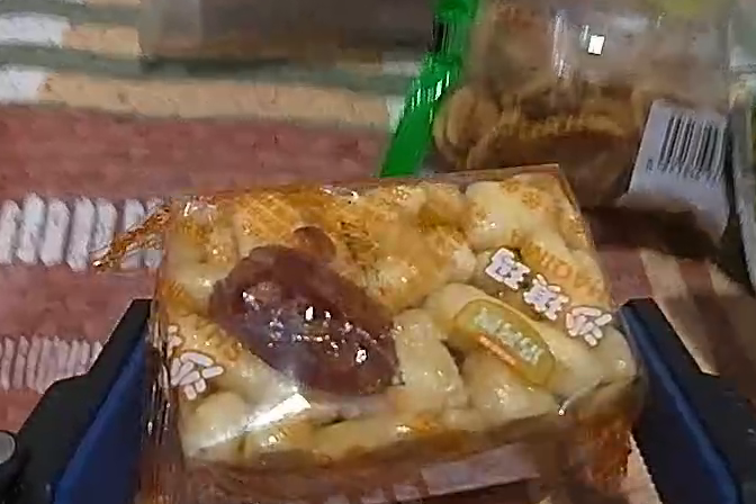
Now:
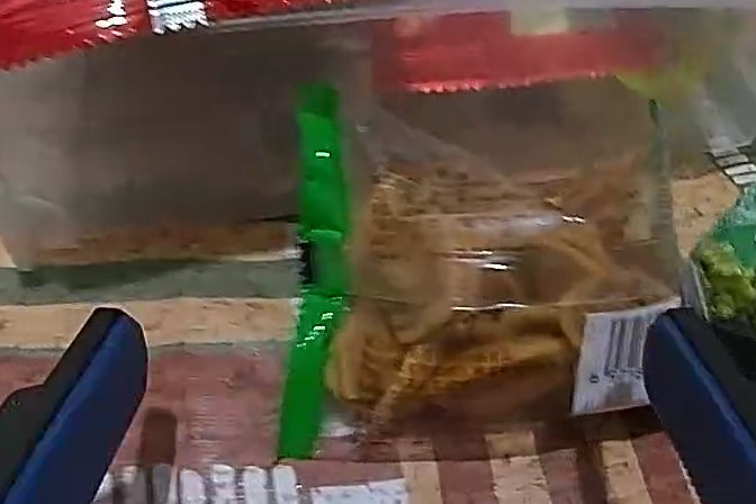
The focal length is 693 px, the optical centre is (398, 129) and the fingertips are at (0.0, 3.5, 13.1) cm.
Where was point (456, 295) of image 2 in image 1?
[555, 69]
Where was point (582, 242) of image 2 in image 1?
[645, 52]
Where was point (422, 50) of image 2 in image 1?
out of view
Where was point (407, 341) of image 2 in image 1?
[508, 103]
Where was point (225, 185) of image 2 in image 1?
out of view
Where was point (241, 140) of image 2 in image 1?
out of view
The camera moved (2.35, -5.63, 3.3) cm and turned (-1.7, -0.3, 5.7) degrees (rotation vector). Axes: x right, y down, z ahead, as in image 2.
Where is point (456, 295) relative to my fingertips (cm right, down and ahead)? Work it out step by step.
Match in image 1: (555, 69)
Lens distortion: small
With the camera's turn undone = (555, 69) rotated by (1.7, 0.3, -5.7) degrees = (552, 33)
Parallax in y = 33 - 295 = -262 px
Pixels from centre = 33 - 129 = -96 px
Depth = (focal length · move down - pixels from centre · move ahead) / parallax = (693 · (-5.63) - (-96) · 3.3) / (-262) = (-3901.59 - (-316.8)) / (-262) = -3584.79 / (-262) = 13.7 cm
Right of the camera = (x - centre x) · depth / focal length = (456 - 398) · 13.7 / 693 = 1.1 cm
Down from the camera = (y - centre y) · depth / focal length = (295 - 129) · 13.7 / 693 = 3.3 cm
Offset = (right, down, depth) - fingertips = (1.1, 3.3, 13.7) - (0.0, 3.5, 13.1) = (1.1, -0.2, 0.6) cm
Would the fingertips close on that exact spot? maybe
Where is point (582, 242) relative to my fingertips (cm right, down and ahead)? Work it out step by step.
Match in image 1: (645, 52)
Lens distortion: small
With the camera's turn undone = (645, 52) rotated by (1.7, 0.3, -5.7) degrees = (640, 6)
Parallax in y = 6 - 242 = -236 px
Pixels from centre = 6 - 129 = -123 px
Depth = (focal length · move down - pixels from centre · move ahead) / parallax = (693 · (-5.63) - (-123) · 3.3) / (-236) = (-3901.59 - (-405.9)) / (-236) = -3495.69 / (-236) = 14.8 cm
Right of the camera ≈ 4.1 cm
Down from the camera ≈ 2.5 cm
Offset = (right, down, depth) - fingertips = (4.1, 2.5, 14.8) - (0.0, 3.5, 13.1) = (4.1, -1.0, 1.7) cm
Would the fingertips close on that exact spot? no
